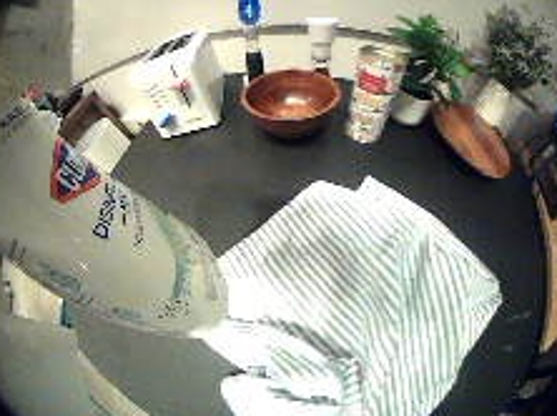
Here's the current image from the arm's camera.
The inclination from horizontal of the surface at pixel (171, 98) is 88 degrees.
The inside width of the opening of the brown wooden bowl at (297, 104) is 17.2 cm.
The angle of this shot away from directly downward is 25 degrees.
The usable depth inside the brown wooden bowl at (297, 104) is 7.8 cm.
